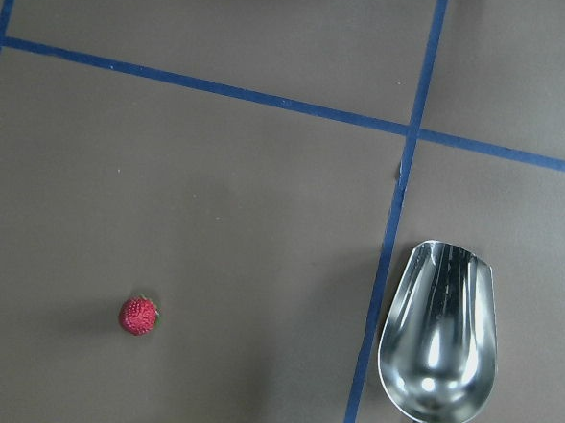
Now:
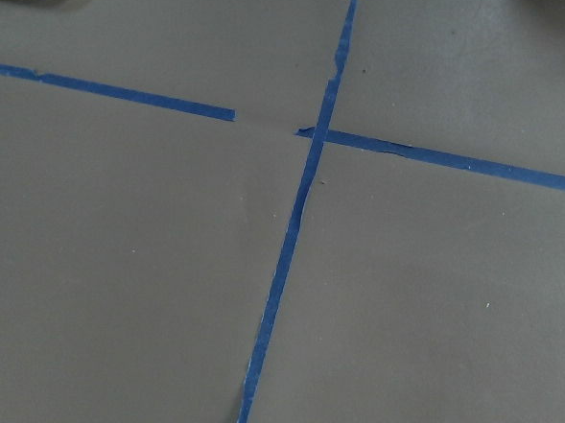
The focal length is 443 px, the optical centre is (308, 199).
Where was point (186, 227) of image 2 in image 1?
out of view
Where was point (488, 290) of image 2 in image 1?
[119, 159]
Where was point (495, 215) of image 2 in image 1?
[128, 104]
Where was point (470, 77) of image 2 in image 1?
out of view
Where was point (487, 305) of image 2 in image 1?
[118, 170]
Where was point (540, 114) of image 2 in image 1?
[167, 26]
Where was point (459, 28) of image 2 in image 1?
out of view
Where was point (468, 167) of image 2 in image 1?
[111, 67]
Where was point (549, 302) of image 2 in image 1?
[161, 167]
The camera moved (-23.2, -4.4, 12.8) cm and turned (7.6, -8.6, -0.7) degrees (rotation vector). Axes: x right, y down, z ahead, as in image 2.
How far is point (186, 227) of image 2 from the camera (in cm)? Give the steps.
Same point in image 1: out of view, so can't triangulate
Depth by eye ~ 34.3 cm
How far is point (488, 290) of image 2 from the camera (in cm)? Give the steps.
Same point in image 1: (119, 159)
Lens distortion: small
With the camera's turn undone = (119, 159) rotated by (-7.6, 8.6, 0.7) degrees = (194, 217)
Shift in x = 194 - 488 = -294 px
Pixels from centre = 194 - 308 = -114 px
Depth = (focal length * move right - pixels from centre * move ahead) / shift = (443 * (-23.2) - (-114) * 12.8) / (-294) = (-10277.6 - (-1459.2)) / (-294) = -8818.4 / (-294) = 30.0 cm
